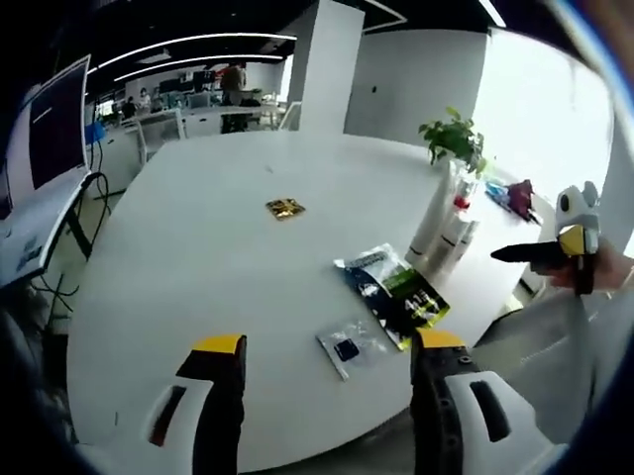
Length of the straight line joining the surface at column 232, row 128 and the surface at column 262, row 209? 3.210 meters
How far away from the viewer does the surface at column 161, row 292 sit? 0.216 meters
So how far away from us is the surface at column 435, row 311 in this picture? 0.255 meters
What's the spatial distance between the surface at column 161, row 292 and the surface at column 278, row 367? 0.185 meters
Tell which is farther away: the surface at column 348, row 181 or the surface at column 232, row 128. The surface at column 232, row 128
